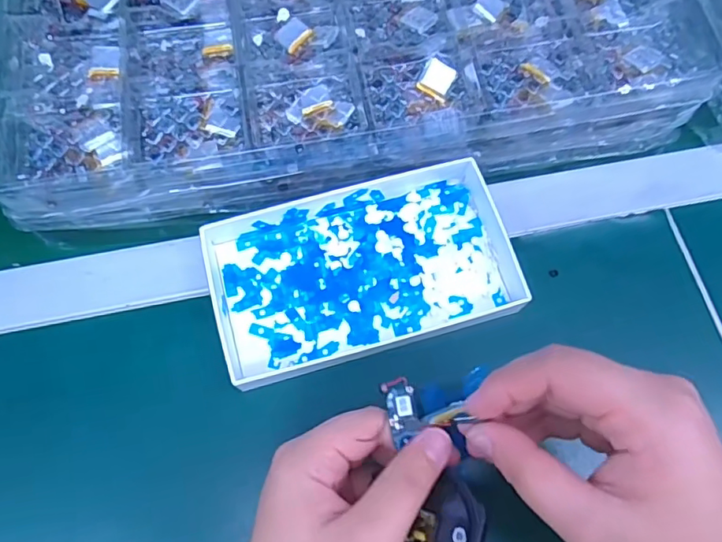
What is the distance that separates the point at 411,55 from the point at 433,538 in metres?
0.279

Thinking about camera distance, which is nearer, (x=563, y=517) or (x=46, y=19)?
(x=563, y=517)

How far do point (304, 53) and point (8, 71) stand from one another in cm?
18.2

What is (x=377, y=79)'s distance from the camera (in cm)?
34.2

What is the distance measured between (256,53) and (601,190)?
24.5cm

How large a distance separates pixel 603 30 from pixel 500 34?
0.066m

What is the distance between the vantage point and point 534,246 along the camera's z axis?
35.2 cm

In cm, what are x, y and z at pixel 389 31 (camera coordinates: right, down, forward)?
(1.9, -16.0, 36.1)

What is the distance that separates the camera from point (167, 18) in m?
0.359

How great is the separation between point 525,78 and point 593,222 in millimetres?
104

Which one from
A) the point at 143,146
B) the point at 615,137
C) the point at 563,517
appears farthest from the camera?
the point at 615,137

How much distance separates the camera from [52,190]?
1.034ft

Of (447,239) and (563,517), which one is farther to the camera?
(447,239)

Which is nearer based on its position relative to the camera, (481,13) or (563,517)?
(563,517)

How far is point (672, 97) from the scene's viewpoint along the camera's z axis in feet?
1.118

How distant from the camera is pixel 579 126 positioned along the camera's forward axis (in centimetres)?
34.9

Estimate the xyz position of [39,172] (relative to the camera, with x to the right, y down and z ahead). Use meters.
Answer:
(-0.188, -0.057, 0.317)

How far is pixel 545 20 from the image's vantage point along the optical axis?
36.1 centimetres

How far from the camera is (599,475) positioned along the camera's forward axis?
0.197 m

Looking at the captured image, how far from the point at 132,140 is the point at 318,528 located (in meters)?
0.245

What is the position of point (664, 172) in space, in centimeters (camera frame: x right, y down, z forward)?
(20.6, -6.7, 36.8)

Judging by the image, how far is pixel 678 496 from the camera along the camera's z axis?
0.178 m

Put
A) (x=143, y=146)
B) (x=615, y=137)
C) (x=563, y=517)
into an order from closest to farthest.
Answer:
(x=563, y=517) → (x=143, y=146) → (x=615, y=137)
